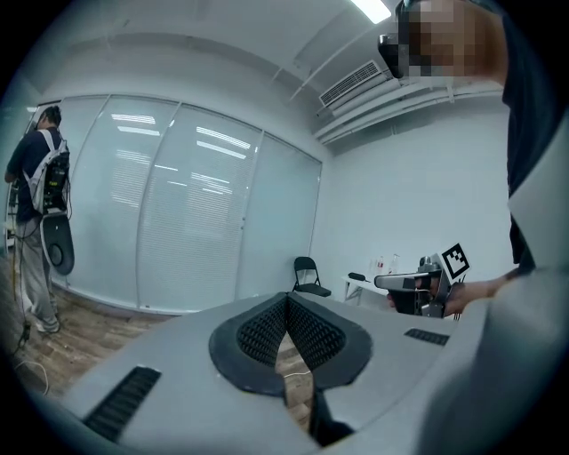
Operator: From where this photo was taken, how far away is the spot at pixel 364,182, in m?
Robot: about 1.755 meters
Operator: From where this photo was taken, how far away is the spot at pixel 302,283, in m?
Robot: about 2.036 meters
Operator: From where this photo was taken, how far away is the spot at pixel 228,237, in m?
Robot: about 1.461 meters
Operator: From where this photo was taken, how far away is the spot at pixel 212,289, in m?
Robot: about 1.365 meters
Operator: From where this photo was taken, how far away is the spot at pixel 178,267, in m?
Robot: about 1.166 meters
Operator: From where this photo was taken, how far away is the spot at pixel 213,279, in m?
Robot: about 1.371 meters
